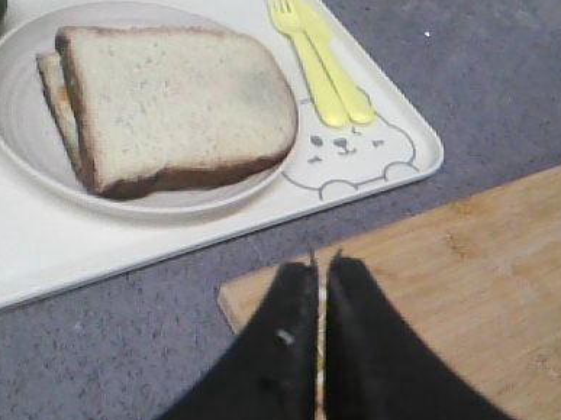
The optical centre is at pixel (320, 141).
**What is the position of the bread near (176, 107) in cm, measured from the camera along the axes x forward, y left, z up?**
(42.2, 8.6, 2.0)

